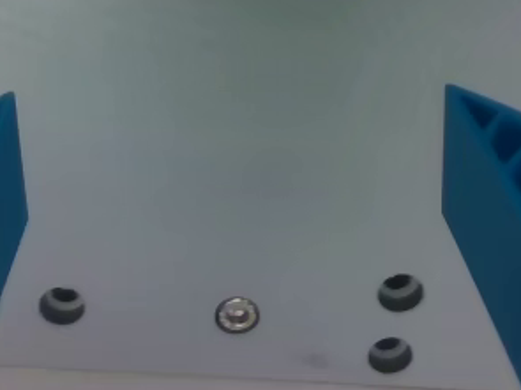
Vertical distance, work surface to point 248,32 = 0.0 centimetres
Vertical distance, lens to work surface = 35.8 centimetres
